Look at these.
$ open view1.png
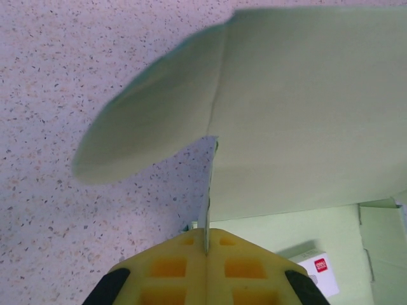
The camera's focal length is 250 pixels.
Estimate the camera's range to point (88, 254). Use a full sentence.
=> The distance from the camera to point (88, 254) is 19.0 cm.
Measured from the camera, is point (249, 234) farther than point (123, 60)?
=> No
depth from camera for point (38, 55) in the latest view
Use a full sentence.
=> The depth of point (38, 55) in the latest view is 24.9 cm.
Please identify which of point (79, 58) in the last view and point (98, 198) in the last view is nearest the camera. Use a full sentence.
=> When point (79, 58) in the last view and point (98, 198) in the last view are compared by distance to the camera, the closer is point (98, 198) in the last view.
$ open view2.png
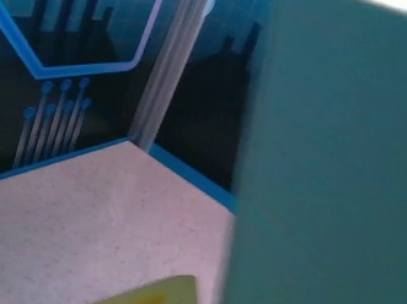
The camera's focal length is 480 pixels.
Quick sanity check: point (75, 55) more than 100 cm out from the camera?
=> No
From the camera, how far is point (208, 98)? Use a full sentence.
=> Point (208, 98) sits 89.4 cm from the camera.
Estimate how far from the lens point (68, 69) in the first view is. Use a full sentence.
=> As far as I can tell, point (68, 69) in the first view is 24.8 cm from the camera.
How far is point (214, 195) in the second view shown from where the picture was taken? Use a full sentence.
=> The distance between the camera and point (214, 195) in the second view shown comes out to 88.2 cm.
